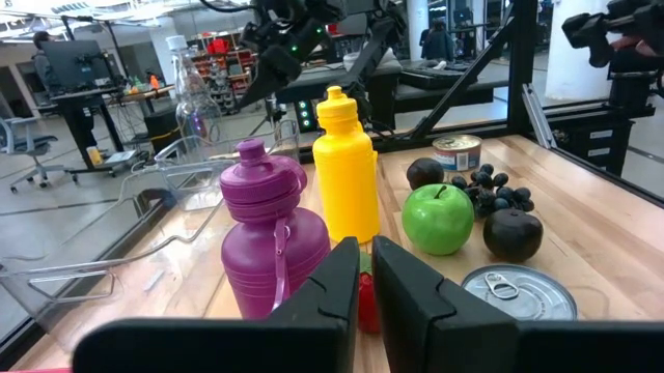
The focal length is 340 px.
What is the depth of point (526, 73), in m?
0.69
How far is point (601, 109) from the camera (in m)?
0.74
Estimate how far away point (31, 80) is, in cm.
404.3
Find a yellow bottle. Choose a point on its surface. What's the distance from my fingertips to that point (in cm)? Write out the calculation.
Where the fingertips would meet: pixel (365, 248), depth ≈ 11.0 cm
Yellow bottle: pixel (344, 154), depth ≈ 38.5 cm
Ahead = object depth - fingertip depth = 38.5 - 11.0 = 27.5 cm
Right of the fingertips ≈ 0.1 cm
Down from the fingertips ≈ -5.9 cm
Straight-line distance = sqrt(ahead^2 + right^2 + down^2) = sqrt(27.5^2 + 0.1^2 + (-5.9)^2) = 28.1 cm
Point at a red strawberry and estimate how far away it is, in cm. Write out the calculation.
Location: (367, 311)
Edge pixels: (368, 255), (368, 333)
Apparent size = 333 - 255 = 78 px
Real size ≈ 6.8 cm
Distance from the camera = focal length * real size / apparent size = 340 * 6.8 / 78 = 29.6 cm
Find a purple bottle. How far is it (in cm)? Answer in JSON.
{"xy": [275, 247], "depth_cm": 19.6}
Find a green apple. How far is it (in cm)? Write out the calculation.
Location: (439, 216)
Edge pixels: (403, 219), (473, 219)
Apparent size = 473 - 403 = 70 px
Real size ≈ 7.6 cm
Distance from the camera = focal length * real size / apparent size = 340 * 7.6 / 70 = 36.9 cm
